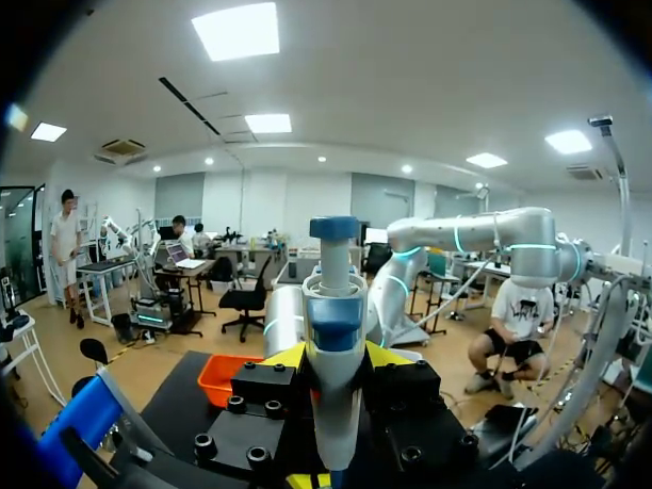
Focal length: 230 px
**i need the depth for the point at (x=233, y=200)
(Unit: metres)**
Measured from the camera, the point at (x=233, y=200) is 5.147 metres away.

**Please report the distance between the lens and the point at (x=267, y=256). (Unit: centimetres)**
The point at (x=267, y=256) appears at a camera distance of 393.4 centimetres.

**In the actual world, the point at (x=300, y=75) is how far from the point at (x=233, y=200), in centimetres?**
Measured in 3D, the distance from the point at (x=300, y=75) to the point at (x=233, y=200) is 402.6 centimetres.

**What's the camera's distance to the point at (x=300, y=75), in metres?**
The point at (x=300, y=75) sits 1.689 metres from the camera.

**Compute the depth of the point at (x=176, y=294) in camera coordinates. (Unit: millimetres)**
In camera coordinates, the point at (x=176, y=294) has a depth of 2307 millimetres.

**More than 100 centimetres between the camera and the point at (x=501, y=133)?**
yep

